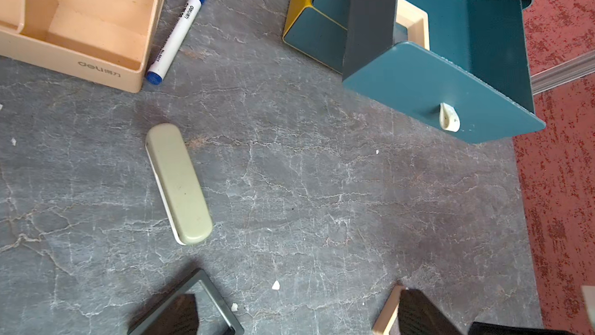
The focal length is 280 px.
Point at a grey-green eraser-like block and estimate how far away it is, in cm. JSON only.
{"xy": [177, 180], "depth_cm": 24.9}
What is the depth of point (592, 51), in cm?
63.4
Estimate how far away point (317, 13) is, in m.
0.345
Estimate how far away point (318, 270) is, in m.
0.340
